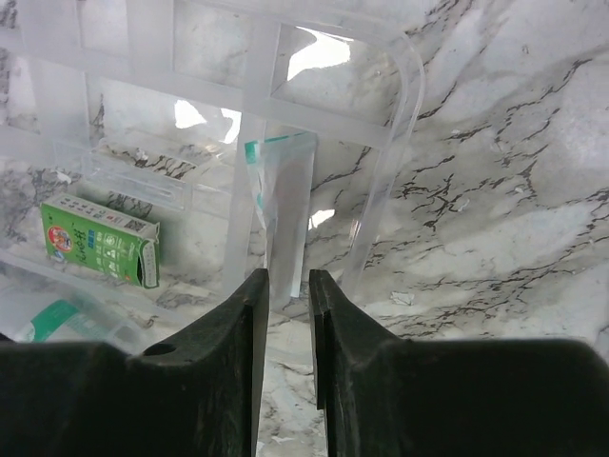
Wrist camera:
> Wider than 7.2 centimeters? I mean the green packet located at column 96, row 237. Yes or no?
no
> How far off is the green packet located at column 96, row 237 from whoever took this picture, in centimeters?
Looks like 18.7 centimeters.
